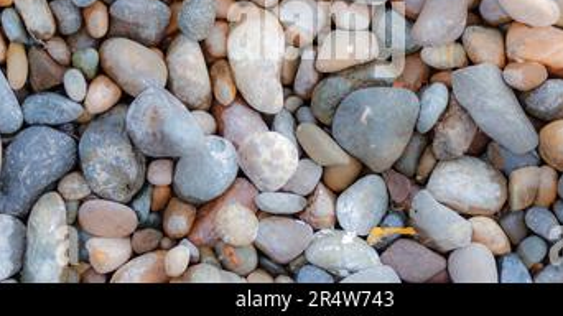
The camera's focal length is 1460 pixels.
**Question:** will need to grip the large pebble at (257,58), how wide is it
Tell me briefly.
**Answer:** The estimated width of the large pebble at (257,58) is 27 mm.

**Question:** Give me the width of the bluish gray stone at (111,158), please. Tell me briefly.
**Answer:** To fit around the bluish gray stone at (111,158), the fingers should spread 29 mm.

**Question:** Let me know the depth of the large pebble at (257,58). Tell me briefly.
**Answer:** Along the camera's viewing axis, the large pebble at (257,58) is 711 mm out.

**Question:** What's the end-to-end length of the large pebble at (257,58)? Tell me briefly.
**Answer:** From one end to the other, the large pebble at (257,58) is roughly 52 mm.

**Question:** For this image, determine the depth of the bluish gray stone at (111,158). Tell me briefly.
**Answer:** In this image, the depth of the bluish gray stone at (111,158) is roughly 693 mm.

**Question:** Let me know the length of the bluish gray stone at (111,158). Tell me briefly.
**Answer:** The length of the bluish gray stone at (111,158) is about 42 mm.

